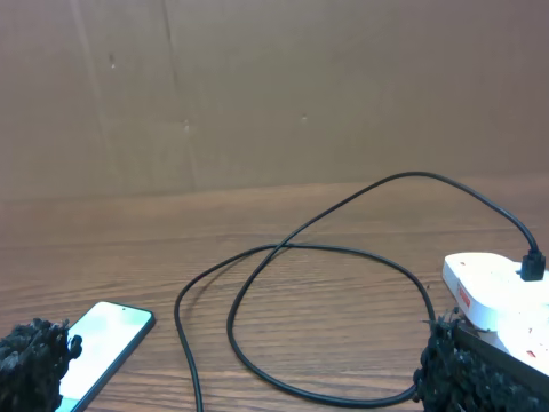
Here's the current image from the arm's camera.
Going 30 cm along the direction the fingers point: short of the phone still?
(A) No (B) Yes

(A) No

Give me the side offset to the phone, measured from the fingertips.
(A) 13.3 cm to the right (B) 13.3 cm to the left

(B) 13.3 cm to the left

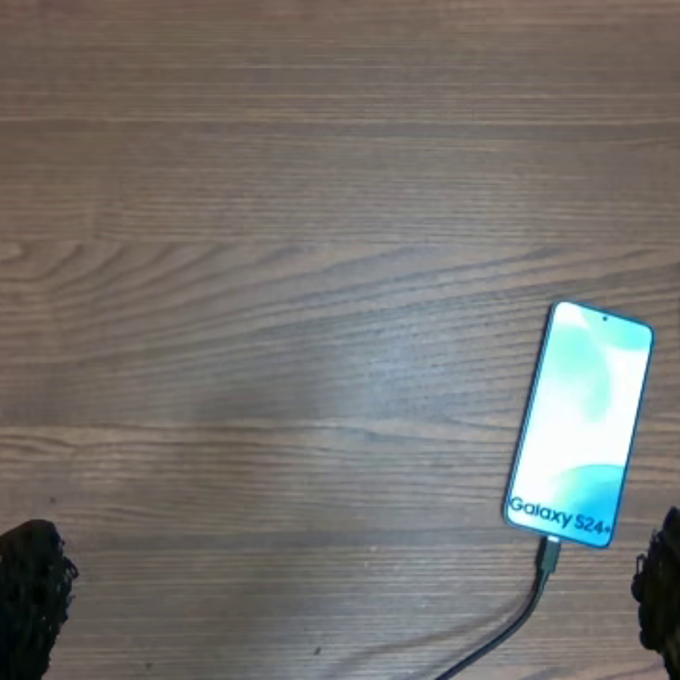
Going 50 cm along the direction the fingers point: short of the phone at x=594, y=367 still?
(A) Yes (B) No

(B) No

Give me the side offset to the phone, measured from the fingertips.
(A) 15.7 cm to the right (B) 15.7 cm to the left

(A) 15.7 cm to the right

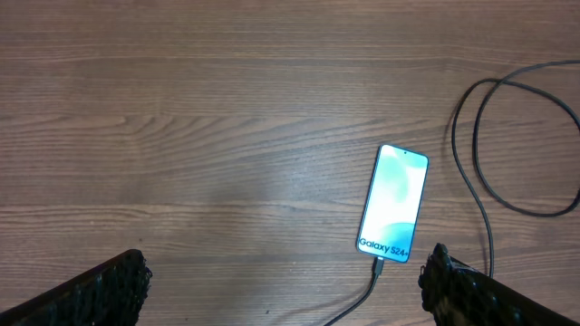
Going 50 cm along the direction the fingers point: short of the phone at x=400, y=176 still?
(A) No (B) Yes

(A) No

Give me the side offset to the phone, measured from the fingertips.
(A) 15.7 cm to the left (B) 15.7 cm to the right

(B) 15.7 cm to the right

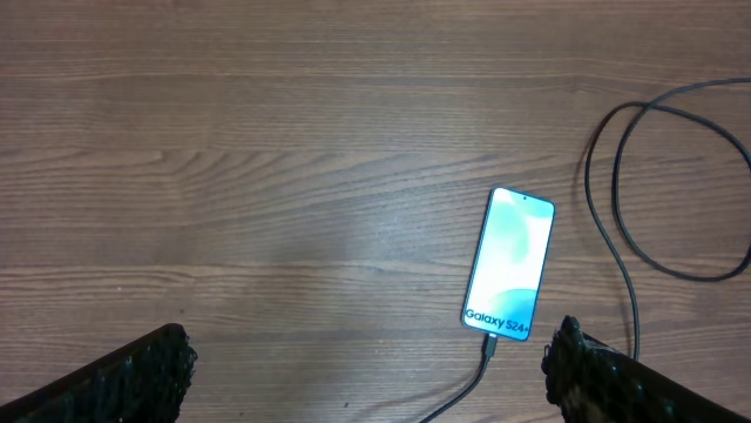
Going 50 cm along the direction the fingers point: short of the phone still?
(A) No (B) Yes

(A) No

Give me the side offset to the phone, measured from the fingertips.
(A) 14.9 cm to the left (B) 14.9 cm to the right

(B) 14.9 cm to the right

